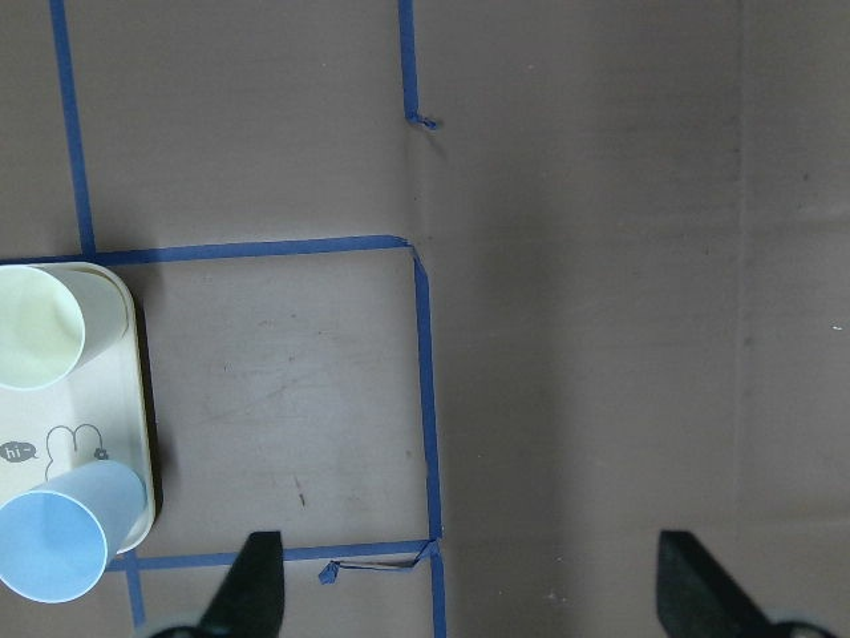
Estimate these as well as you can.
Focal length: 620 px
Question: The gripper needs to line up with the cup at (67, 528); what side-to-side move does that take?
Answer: Seen from the wrist camera, the cup at (67, 528) is offset from the fingertips by 28.2 cm left.

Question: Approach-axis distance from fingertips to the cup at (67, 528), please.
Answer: The forward offset of the cup at (67, 528) from the gripper's fingertips along the approach axis is 27.9 cm.

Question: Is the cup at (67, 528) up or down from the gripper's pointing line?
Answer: In the gripper's frame, the vertical direction toward the cup at (67, 528) is down.

